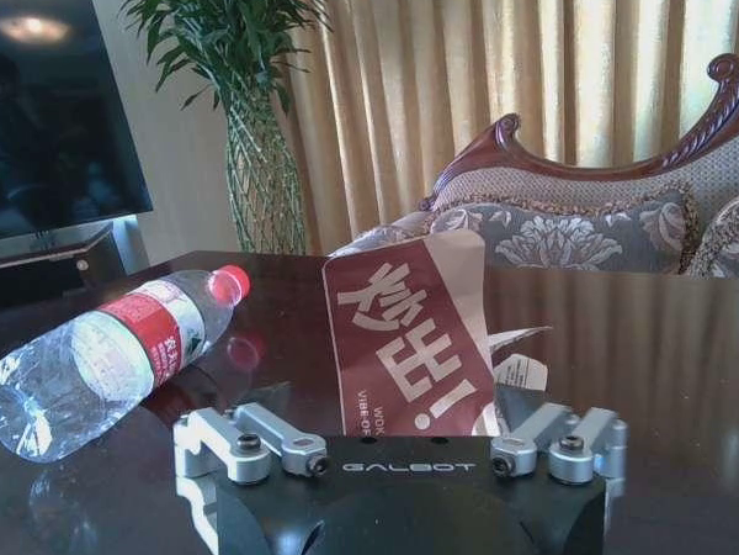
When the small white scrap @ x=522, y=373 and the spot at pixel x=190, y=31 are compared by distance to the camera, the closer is the small white scrap @ x=522, y=373.
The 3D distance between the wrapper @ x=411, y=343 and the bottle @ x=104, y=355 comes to 0.18 meters.
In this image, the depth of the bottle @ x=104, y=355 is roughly 0.27 meters.
